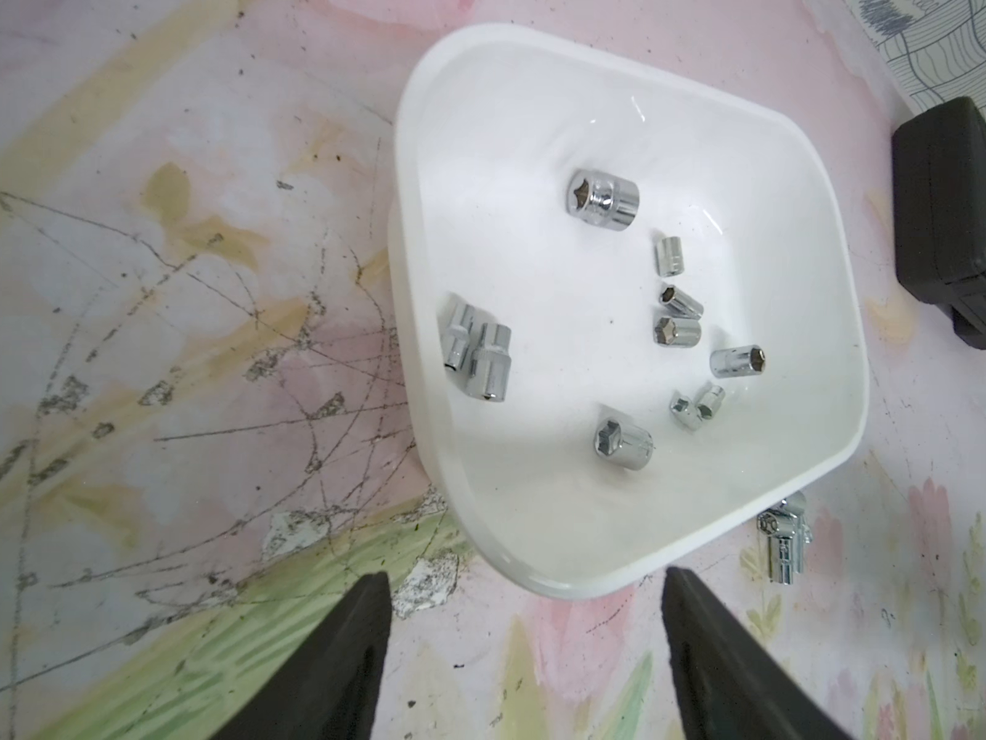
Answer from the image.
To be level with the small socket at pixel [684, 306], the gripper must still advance 16.3 cm.
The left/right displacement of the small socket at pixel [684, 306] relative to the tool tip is 9.0 cm right.
